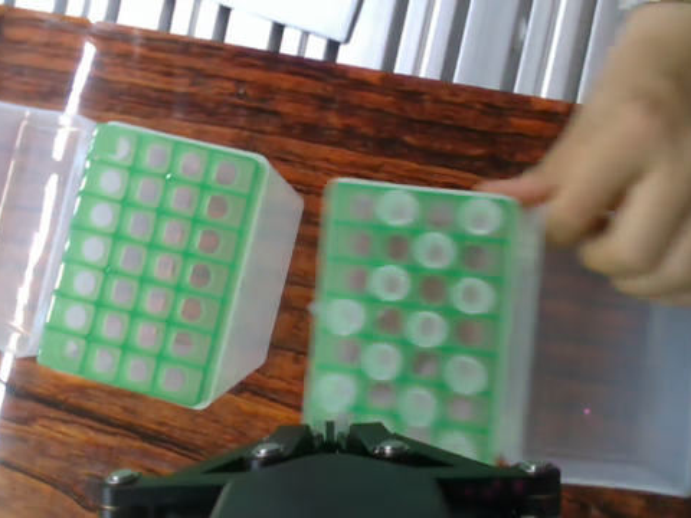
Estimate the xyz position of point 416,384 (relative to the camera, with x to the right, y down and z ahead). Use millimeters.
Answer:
(30, 53, 275)

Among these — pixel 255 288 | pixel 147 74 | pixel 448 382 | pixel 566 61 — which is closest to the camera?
pixel 448 382

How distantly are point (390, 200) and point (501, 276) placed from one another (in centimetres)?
5.7

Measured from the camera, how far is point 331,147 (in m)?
0.44

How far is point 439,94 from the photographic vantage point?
1.418 feet

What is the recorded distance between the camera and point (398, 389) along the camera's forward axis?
27.7cm

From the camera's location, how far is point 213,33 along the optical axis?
17.84 inches

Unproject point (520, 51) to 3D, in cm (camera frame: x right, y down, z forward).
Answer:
(11.5, -13.7, 43.0)

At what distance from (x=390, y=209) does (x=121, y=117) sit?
0.861ft

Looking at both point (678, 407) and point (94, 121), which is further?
point (94, 121)

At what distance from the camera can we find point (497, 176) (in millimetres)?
426

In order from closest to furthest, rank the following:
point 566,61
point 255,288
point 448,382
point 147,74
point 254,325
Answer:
point 448,382, point 255,288, point 254,325, point 566,61, point 147,74

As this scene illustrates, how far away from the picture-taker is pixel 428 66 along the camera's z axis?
0.44m

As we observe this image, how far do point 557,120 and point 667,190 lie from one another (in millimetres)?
149

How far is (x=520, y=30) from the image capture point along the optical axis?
430mm

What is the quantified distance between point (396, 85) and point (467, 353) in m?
0.23

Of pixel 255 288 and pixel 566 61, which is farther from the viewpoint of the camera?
pixel 566 61

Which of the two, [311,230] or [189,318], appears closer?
[189,318]

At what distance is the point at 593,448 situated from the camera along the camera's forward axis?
0.40 m

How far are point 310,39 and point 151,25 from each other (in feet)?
0.37

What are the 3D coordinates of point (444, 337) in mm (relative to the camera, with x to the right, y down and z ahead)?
(42, 33, 274)

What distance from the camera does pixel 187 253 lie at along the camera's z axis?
1.005ft

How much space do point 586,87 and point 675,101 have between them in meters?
0.14
